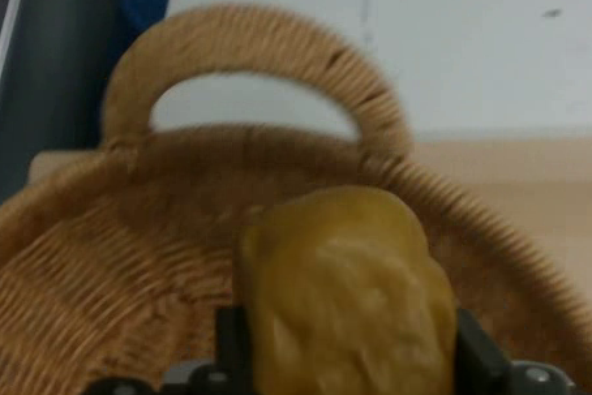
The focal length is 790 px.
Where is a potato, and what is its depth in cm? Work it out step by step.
Position in the image: (347, 323)
Endpoints: (249, 327), (455, 327)
Apparent span = 455 - 249 = 206 px
Actual span ≈ 4.1 cm
Distance = focal length × actual span / apparent span = 790 × 4.1 / 206 = 15.7 cm
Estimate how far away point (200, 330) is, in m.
0.323
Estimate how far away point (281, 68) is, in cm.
24.1
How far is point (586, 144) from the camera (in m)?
0.342
